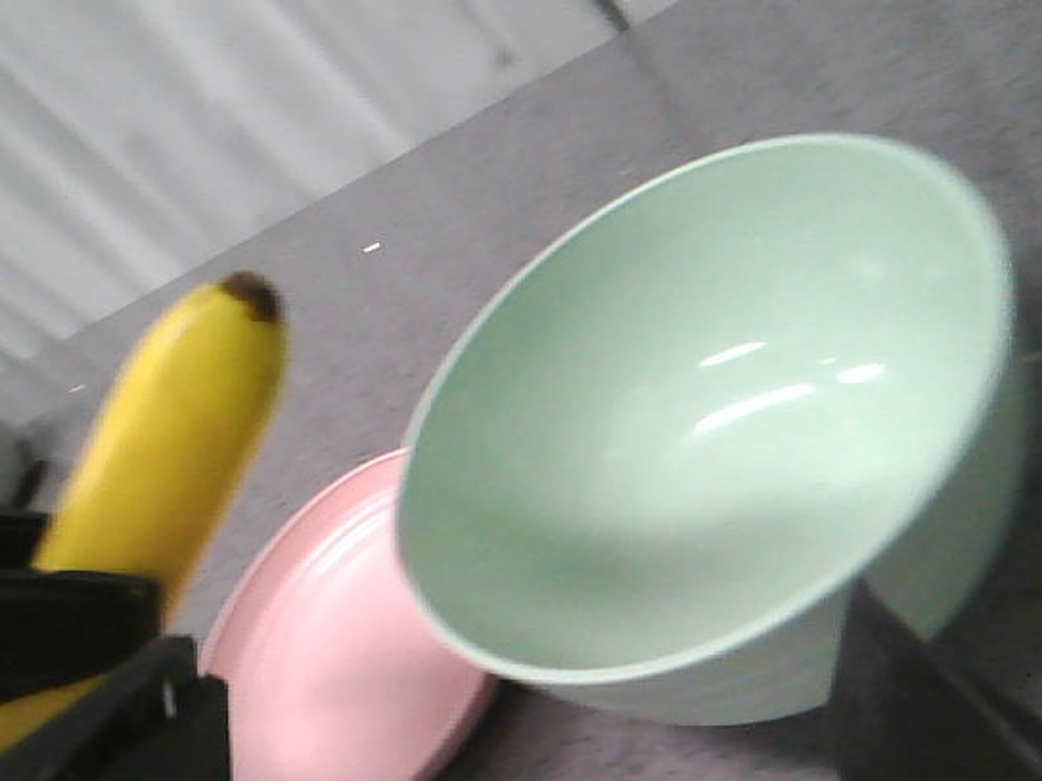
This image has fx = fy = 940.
Teleop here, how wide is the bowl seen at (x=742, y=402) so I can set the jaws? Report lengths in centimeters. Round it. Leave out the unit.
19

I'd like to know the distance between the banana seen at (x=171, y=445) and the bowl seen at (x=742, y=402). Report lengths in centimeters. Round it. Leave out the unit.
21

For this image, determine the depth of the banana seen at (x=171, y=445). Report lengths in centimeters. Round it. Leave out the unit.
23

